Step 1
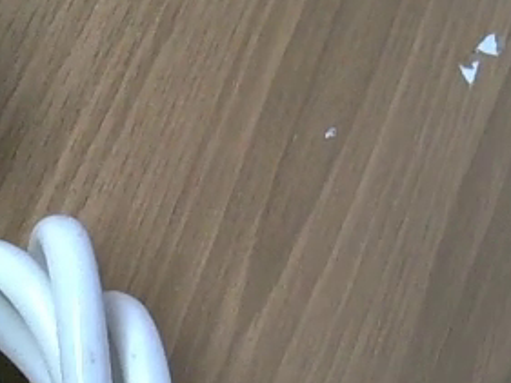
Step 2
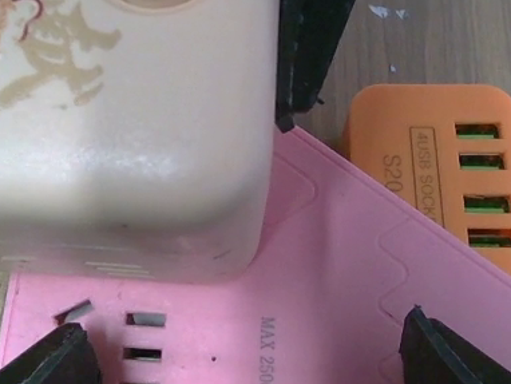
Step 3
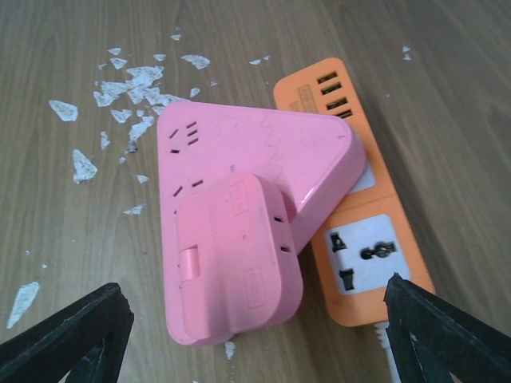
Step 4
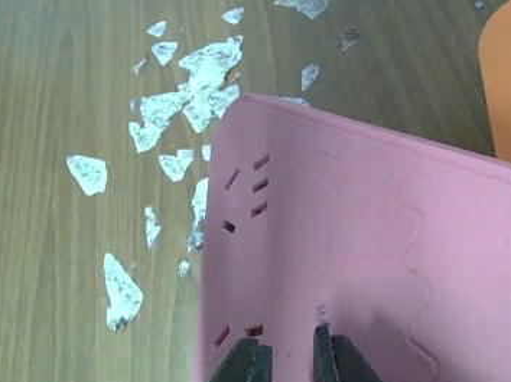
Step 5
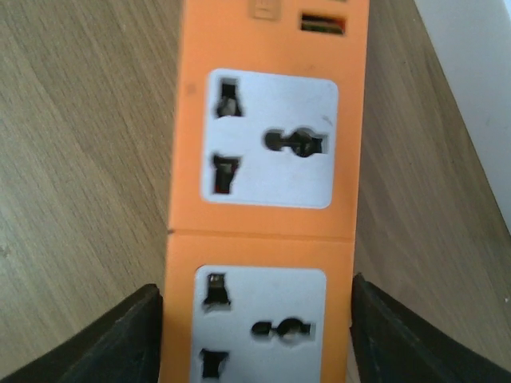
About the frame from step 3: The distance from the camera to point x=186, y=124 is 19.6 centimetres.
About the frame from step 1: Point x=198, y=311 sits 14.2 centimetres from the camera.
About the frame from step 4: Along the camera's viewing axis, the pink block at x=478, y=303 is 8.3 centimetres out.
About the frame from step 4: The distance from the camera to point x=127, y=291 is 21.1 centimetres.
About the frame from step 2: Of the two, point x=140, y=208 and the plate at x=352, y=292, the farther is the plate at x=352, y=292.
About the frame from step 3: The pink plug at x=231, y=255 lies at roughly 12.7 centimetres from the camera.
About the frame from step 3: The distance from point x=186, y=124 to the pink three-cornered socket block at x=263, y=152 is 6.3 centimetres.
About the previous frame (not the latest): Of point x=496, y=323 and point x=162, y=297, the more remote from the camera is point x=162, y=297.
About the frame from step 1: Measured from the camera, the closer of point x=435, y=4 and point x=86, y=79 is point x=86, y=79.
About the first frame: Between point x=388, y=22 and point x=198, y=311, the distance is 8.2 centimetres.
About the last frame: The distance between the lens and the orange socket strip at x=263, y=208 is 8.2 centimetres.
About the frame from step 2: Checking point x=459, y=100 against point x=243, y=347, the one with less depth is point x=243, y=347.
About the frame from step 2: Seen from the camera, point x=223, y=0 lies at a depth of 5.4 centimetres.
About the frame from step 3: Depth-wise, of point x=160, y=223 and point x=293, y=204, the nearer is point x=293, y=204.
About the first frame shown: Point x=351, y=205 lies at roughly 16.2 centimetres from the camera.
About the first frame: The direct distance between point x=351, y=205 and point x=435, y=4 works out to 5.6 centimetres.
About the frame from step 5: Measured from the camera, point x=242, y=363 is 8.1 centimetres away.
